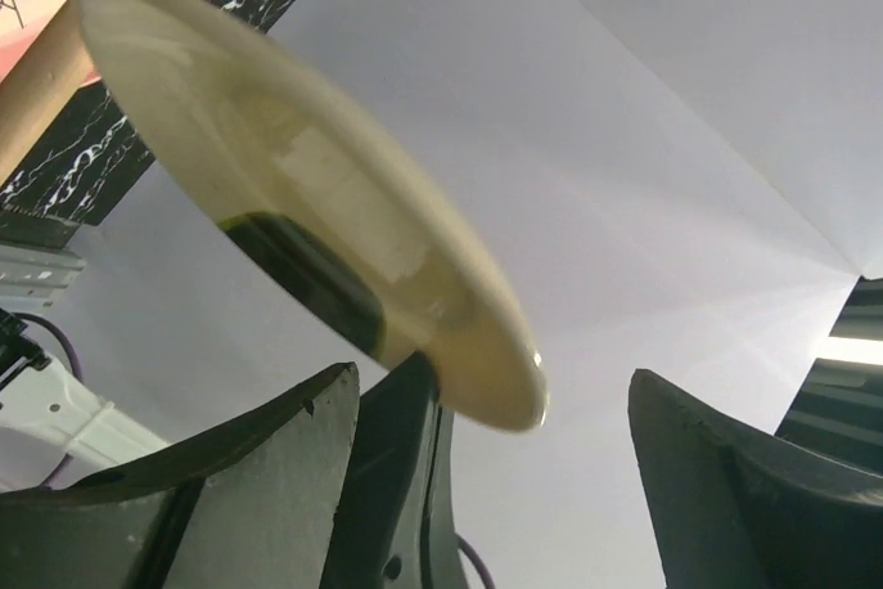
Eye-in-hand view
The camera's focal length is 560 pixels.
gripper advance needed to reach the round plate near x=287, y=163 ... 49 mm
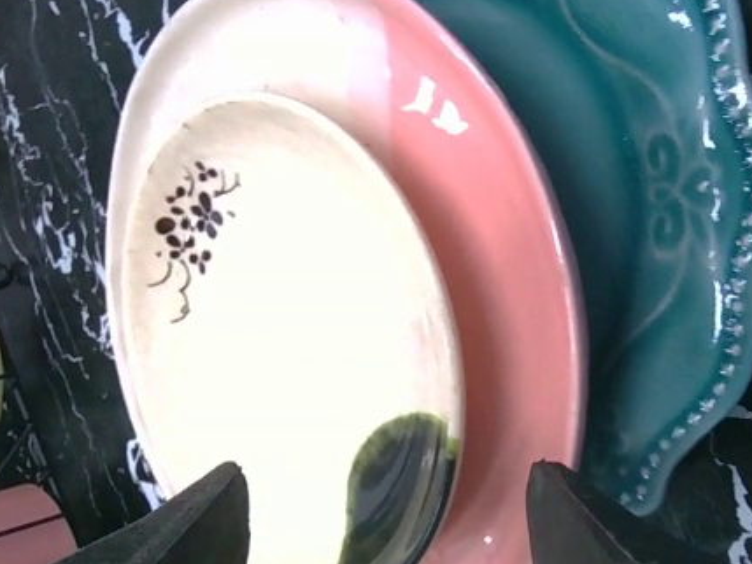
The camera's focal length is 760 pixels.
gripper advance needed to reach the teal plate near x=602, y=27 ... 92 mm
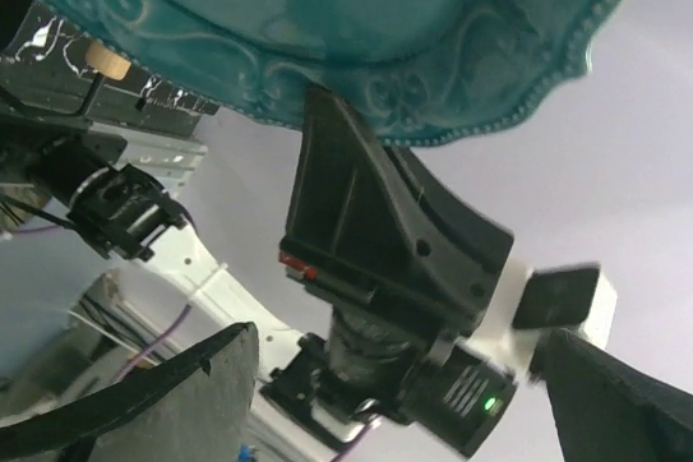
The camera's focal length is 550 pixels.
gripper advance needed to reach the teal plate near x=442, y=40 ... 89 mm
